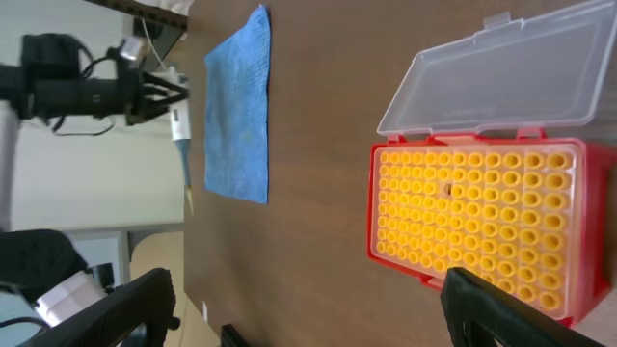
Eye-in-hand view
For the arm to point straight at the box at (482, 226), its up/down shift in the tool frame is 2.8 centimeters down.
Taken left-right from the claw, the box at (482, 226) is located 9.1 centimeters right.
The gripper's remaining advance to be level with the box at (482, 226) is 6.1 centimeters.
